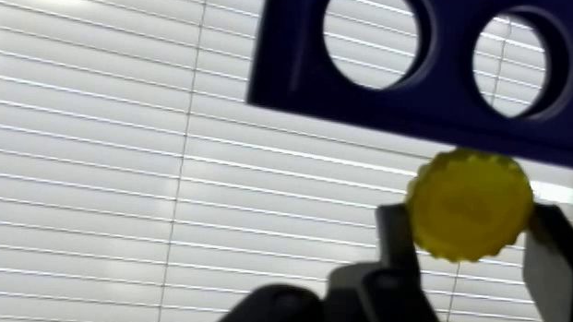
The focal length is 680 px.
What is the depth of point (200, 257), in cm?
67.6
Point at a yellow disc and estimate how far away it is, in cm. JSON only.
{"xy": [471, 201], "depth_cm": 16.0}
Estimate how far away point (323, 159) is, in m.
0.710
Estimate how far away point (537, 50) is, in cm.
77.1
